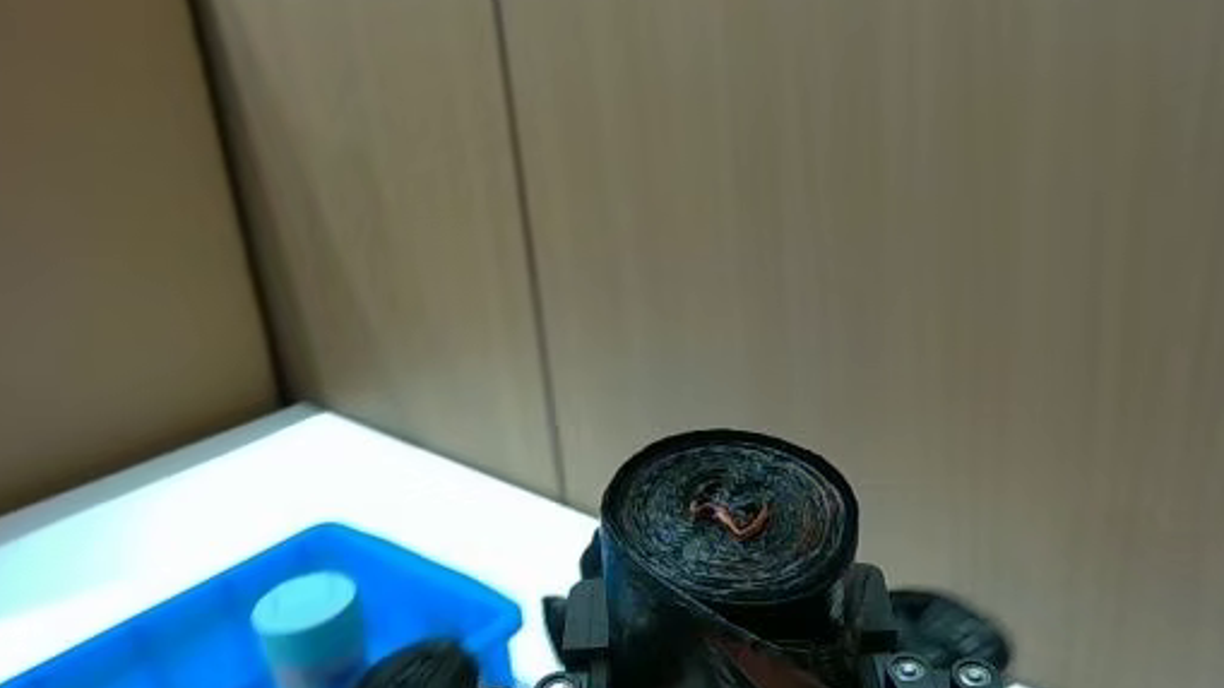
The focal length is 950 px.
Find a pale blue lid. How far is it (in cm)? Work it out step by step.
Location: (306, 621)
Endpoints: (300, 577), (313, 665)
Apparent size = sqrt((313 - 300)**2 + (665 - 577)**2) = 89 px
Physical size ~ 4.6 cm
Distance = focal length * physical size / apparent size = 950 * 4.6 / 89 = 49.1 cm
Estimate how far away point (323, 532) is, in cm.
55.6
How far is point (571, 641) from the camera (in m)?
0.146
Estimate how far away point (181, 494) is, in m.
0.772
